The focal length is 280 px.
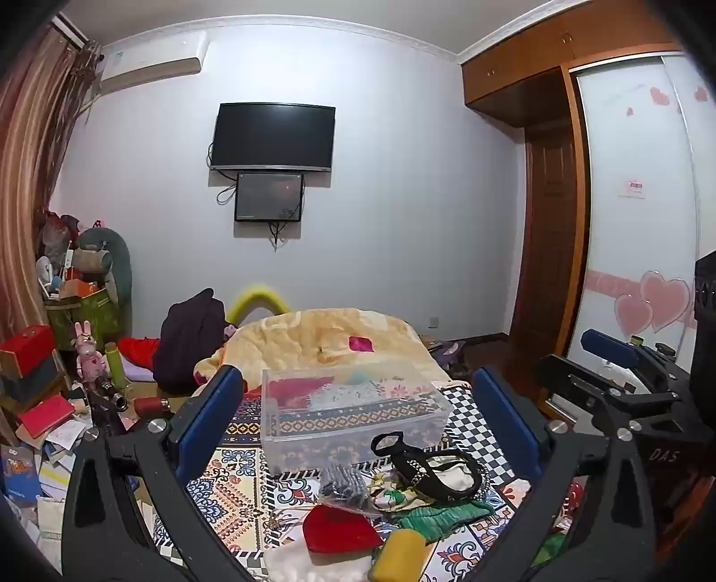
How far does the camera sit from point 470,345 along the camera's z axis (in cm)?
229.1

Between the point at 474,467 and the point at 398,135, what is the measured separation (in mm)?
1914

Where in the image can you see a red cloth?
(336, 528)

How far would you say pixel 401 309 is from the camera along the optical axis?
1986mm

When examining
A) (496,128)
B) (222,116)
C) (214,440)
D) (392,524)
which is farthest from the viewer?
(496,128)

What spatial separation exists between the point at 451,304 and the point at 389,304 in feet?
1.839

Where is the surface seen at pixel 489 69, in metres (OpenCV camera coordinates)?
(0.985, -1.659, 1.399)

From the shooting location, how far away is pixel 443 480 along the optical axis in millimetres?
251

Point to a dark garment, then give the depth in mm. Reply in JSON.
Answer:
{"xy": [188, 340], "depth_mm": 801}

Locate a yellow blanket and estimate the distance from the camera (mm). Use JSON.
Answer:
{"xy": [331, 340], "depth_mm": 931}

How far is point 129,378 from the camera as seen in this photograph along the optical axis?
754 mm

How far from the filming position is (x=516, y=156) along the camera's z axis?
80.30 inches

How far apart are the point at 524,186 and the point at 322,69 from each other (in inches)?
76.77

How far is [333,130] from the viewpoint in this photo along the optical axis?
1.486m

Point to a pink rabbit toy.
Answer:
(90, 353)

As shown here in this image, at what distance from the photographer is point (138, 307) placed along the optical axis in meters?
1.384

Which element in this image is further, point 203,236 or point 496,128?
point 496,128

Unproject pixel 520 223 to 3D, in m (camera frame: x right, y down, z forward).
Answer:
(1.471, -0.604, 2.151)

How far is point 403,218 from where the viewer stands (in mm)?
1830

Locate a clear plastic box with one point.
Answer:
[353,416]

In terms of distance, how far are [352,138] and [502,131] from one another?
4.764ft

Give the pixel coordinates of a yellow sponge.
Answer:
(398, 553)

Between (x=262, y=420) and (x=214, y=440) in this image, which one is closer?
(x=214, y=440)
